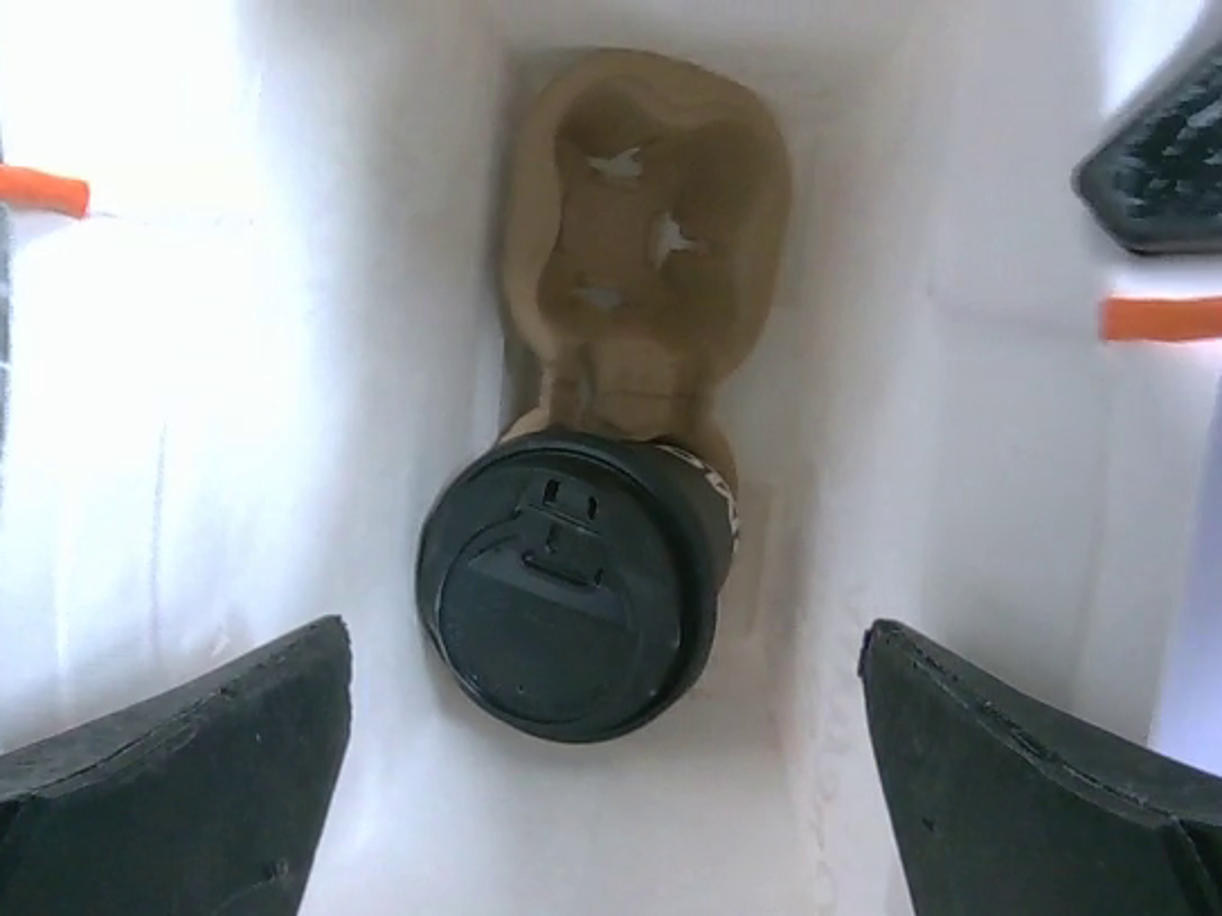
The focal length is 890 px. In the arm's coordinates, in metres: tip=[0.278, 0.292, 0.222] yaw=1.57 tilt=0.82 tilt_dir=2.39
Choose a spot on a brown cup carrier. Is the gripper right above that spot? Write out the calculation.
Brown cup carrier: pixel (653, 169)
Spot straight below the gripper: (435, 539)
Offset right in the image ≈ 0.069 m
Offset up in the image ≈ 0.083 m
Image right, in the arm's axes = (cos(yaw), sin(yaw)) = (cos(1.57), sin(1.57)) = (0.001, 1.000)
Image up, in the arm's axes = (-sin(yaw), cos(yaw)) = (-1.000, 0.001)
Move = offset right * image right + offset up * image up = 0.069 * (0.001, 1.000) + 0.083 * (-1.000, 0.001) = (-0.083, 0.069) m
Goal = tip + move = (0.278, 0.292) + (-0.083, 0.069) = (0.195, 0.361) m
Length of the move = sqrt((-0.083)^2 + 0.069^2) = 0.108 m
Lined up (within 0.02 m)? 0.108 >= 0.02, so no
